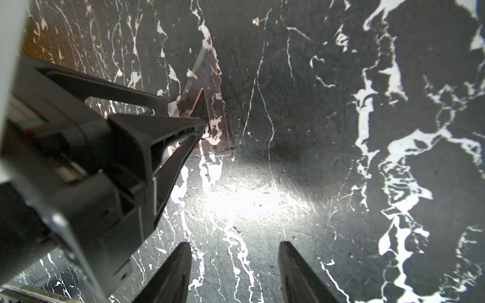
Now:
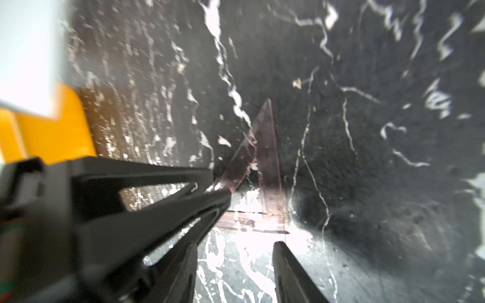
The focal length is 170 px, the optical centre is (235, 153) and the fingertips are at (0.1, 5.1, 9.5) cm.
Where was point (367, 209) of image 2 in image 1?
[298, 123]
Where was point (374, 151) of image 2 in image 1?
[305, 77]
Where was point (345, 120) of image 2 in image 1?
[288, 53]
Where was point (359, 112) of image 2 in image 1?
[297, 47]
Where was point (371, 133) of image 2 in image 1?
[304, 64]
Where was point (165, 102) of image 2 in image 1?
[130, 34]
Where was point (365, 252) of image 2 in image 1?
[295, 157]
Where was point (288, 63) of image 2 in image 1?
[249, 3]
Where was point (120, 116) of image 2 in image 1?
[72, 49]
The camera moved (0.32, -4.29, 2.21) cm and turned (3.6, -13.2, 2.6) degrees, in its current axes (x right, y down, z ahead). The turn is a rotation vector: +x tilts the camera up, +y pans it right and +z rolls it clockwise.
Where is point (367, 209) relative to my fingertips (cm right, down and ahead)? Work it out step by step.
Match in image 1: (298, 123)
Lens distortion: small, but non-square pixels can throw off triangulation
Depth ≈ 8.8 cm
Right of the camera ≈ 6.8 cm
Down from the camera ≈ 2.7 cm
Offset = (right, down, depth) - fingertips = (6.8, 2.7, 8.8) - (0.1, 5.1, 9.5) = (6.7, -2.4, -0.7) cm
If I closed now, would that point be between the fingertips? no
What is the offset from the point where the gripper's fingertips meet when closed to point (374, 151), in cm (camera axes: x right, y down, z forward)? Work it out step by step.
Match in image 1: (305, 77)
Lens distortion: small, but non-square pixels can throw off triangulation
Depth ≈ 8.2 cm
Right of the camera = (x - centre x) × depth / focal length = (374 - 235) × 8.2 / 170 = 6.7 cm
Down from the camera = (y - centre y) × depth / focal length = (151 - 153) × 8.2 / 170 = -0.1 cm
Offset = (right, down, depth) - fingertips = (6.7, -0.1, 8.2) - (0.1, 5.1, 9.5) = (6.6, -5.2, -1.3) cm
If I closed now, would that point be between the fingertips? no
